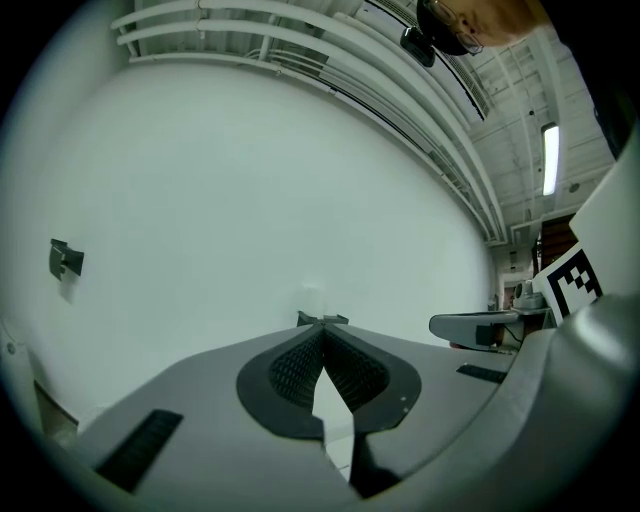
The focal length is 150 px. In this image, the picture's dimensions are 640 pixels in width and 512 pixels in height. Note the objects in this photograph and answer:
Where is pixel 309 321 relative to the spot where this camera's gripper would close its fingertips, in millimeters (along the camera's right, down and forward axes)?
(-47, 175, 373)

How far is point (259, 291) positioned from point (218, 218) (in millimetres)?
303

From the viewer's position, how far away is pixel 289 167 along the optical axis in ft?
2.06

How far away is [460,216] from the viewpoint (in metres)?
1.63

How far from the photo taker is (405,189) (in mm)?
1023

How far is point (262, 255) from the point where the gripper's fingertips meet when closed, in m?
0.47

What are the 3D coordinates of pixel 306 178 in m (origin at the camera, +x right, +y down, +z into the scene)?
(-0.068, -0.353, 0.658)

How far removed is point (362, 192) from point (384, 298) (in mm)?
595

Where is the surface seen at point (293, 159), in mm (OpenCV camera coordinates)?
(-132, -452, 645)

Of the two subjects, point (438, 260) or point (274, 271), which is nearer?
point (274, 271)

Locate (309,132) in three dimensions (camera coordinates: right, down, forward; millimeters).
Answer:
(-66, -690, 718)

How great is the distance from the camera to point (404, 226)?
3.028ft

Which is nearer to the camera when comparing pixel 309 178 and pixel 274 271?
pixel 274 271

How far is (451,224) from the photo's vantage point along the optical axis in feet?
4.51

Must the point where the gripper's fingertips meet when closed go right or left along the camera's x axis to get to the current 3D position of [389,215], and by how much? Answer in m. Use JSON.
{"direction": "right", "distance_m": 0.413}

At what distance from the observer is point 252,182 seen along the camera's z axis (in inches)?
21.53

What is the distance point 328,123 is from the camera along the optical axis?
801 millimetres

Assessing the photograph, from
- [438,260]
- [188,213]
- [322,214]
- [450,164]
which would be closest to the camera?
[188,213]

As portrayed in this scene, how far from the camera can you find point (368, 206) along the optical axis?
2.627 ft

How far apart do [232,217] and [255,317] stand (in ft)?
1.21

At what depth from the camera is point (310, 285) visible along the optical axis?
1.933 feet

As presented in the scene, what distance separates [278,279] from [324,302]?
211 millimetres

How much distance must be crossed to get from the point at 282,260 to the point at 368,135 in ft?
3.76

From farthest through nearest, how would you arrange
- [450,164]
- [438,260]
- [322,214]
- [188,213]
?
[450,164] → [438,260] → [322,214] → [188,213]

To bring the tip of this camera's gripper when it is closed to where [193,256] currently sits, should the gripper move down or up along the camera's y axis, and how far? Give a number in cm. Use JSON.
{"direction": "up", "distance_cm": 4.5}

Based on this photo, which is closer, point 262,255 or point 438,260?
point 262,255

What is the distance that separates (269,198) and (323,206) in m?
0.24
